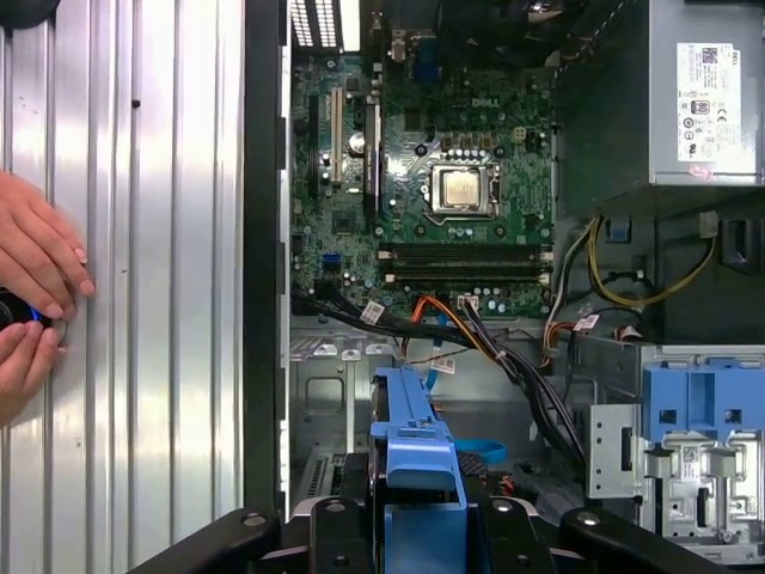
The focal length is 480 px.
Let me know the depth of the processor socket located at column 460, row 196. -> 44.3 cm
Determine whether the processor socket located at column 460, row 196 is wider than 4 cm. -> yes
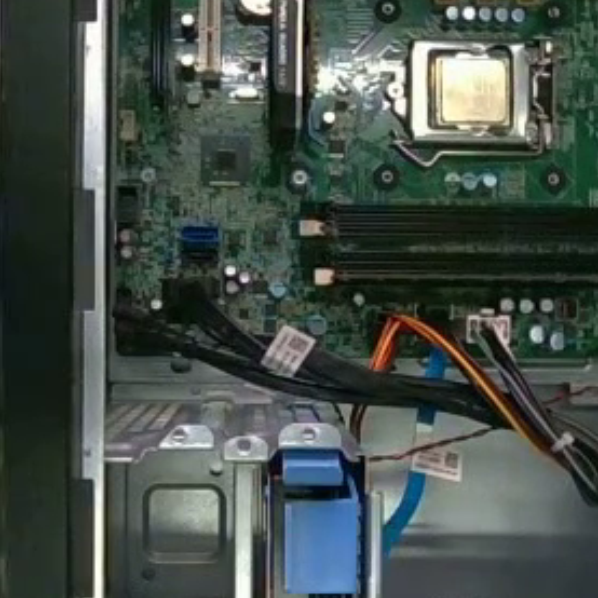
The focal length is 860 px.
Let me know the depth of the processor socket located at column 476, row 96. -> 38.0 cm
